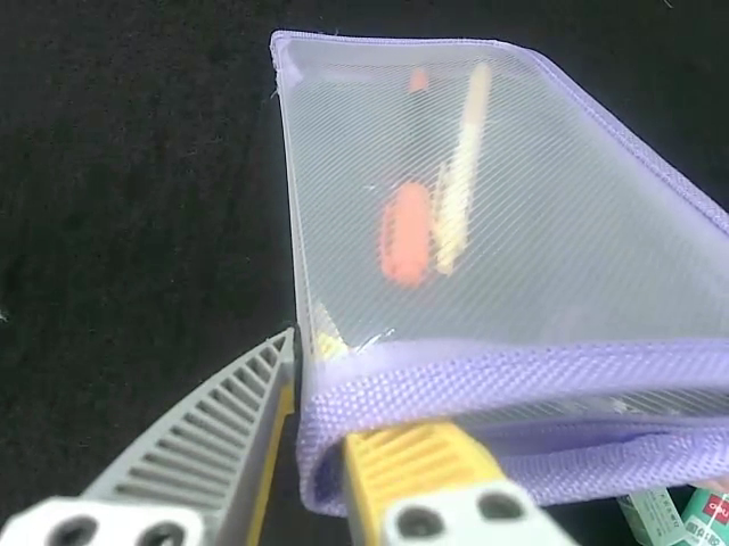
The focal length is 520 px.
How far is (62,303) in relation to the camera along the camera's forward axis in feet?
0.743

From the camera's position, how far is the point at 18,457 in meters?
0.211

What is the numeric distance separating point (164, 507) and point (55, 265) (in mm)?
194

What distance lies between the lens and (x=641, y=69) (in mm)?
270

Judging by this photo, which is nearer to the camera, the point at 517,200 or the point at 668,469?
the point at 668,469

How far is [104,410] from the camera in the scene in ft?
0.709

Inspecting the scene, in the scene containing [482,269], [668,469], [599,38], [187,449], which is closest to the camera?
[187,449]

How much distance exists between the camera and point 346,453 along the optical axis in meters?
0.093

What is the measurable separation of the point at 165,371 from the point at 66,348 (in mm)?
43

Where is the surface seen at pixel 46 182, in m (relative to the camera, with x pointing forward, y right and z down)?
(0.242, -0.142, -0.039)

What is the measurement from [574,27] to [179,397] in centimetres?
26.9

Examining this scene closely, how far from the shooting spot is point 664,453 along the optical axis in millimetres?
122

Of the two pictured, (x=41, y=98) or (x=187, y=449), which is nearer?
(x=187, y=449)

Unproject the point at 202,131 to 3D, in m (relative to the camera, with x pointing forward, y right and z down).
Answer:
(0.252, -0.073, -0.066)

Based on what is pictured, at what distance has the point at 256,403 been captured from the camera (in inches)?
4.00

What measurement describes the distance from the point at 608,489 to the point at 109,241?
8.41 inches

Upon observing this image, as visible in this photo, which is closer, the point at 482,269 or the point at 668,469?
the point at 668,469

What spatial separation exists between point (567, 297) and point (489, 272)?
0.028 metres

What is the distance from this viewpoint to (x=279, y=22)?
271 mm

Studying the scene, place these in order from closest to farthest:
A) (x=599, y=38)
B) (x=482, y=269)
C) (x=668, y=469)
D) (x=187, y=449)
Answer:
(x=187, y=449) < (x=668, y=469) < (x=482, y=269) < (x=599, y=38)

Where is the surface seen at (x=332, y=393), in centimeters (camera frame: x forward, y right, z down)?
(9.7, -0.4, 2.4)

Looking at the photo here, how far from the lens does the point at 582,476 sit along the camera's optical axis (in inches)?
4.86

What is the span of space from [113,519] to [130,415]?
0.161 meters
